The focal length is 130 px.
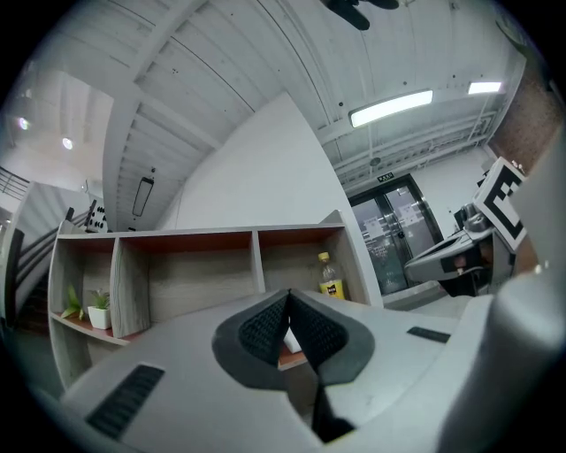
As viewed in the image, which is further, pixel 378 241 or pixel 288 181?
pixel 378 241

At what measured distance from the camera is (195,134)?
112.3cm

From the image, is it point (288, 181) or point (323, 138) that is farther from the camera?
point (323, 138)

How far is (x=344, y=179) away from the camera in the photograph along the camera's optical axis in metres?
2.633

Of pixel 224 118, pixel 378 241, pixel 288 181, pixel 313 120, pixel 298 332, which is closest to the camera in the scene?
pixel 298 332

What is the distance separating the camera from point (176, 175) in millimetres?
1737

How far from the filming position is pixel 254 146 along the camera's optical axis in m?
0.984

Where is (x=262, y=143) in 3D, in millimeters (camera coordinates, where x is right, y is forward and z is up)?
(-177, 933, 630)

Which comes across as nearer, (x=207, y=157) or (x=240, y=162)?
(x=240, y=162)

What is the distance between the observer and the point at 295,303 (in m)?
0.094

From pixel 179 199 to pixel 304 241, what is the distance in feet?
7.205

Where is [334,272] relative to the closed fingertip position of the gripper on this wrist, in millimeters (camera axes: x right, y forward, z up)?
(127, 230, -75)

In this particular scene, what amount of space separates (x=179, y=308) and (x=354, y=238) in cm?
58.5

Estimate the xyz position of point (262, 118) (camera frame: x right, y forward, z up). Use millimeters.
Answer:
(-224, 1095, 1051)

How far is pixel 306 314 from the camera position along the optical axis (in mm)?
82

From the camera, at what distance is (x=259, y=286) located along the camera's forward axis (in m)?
0.230

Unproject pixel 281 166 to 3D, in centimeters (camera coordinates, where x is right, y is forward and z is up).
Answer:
(-2.0, 74.5, 34.2)

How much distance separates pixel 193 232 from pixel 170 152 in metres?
2.081

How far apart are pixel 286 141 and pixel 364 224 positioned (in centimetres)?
270.3

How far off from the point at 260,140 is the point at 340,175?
2.048 m

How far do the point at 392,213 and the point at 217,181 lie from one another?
10.716ft

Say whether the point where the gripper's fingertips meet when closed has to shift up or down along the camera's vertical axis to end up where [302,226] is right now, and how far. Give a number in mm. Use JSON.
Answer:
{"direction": "up", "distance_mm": 49}

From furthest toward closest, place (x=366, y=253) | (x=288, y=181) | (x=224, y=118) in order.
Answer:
(x=224, y=118)
(x=288, y=181)
(x=366, y=253)

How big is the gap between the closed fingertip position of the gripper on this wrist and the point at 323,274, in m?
0.265

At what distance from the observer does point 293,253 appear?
1.385 feet

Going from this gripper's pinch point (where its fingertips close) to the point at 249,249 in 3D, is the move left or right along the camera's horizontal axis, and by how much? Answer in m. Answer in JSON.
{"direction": "left", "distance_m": 0.097}

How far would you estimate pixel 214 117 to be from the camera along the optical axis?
3.852 ft
